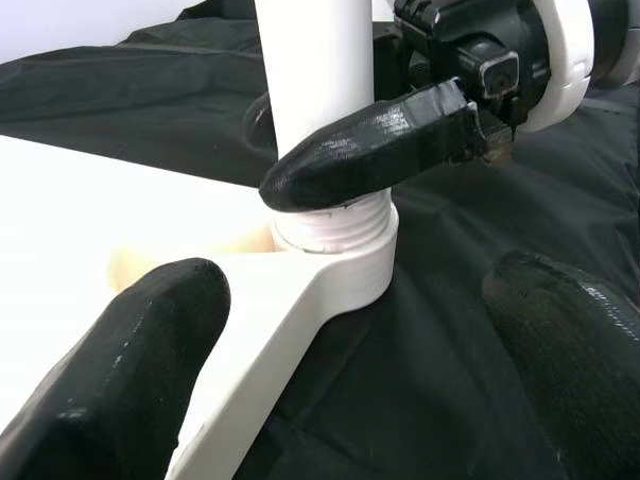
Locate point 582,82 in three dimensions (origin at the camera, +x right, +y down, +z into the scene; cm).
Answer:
(8.6, -5.2, 14.1)

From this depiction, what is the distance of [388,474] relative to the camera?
14.3cm

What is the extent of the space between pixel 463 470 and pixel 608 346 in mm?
98

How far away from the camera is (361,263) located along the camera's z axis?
17.9 cm

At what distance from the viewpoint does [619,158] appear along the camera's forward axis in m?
0.283

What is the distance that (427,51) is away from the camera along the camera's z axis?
5.90 inches

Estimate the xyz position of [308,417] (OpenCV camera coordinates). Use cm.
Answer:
(-0.4, 6.6, 16.1)

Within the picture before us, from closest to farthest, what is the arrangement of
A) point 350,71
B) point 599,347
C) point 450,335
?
1. point 599,347
2. point 350,71
3. point 450,335

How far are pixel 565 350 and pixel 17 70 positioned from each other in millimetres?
592

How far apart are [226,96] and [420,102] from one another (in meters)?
0.335

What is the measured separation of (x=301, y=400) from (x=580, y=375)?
118 mm

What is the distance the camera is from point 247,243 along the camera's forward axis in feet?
0.647

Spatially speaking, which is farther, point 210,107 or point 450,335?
point 210,107

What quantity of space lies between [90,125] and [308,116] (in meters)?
0.328

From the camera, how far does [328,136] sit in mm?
126

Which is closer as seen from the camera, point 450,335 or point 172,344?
point 172,344

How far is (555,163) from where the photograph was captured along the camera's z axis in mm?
279

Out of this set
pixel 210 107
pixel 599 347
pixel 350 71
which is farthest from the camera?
pixel 210 107

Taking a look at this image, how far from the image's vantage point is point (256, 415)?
0.154 m

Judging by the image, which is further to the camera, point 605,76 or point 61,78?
point 61,78

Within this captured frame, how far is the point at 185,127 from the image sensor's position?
0.373 m

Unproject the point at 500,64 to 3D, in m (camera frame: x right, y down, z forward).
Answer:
(0.052, -0.051, 0.125)

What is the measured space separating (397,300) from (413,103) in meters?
0.101
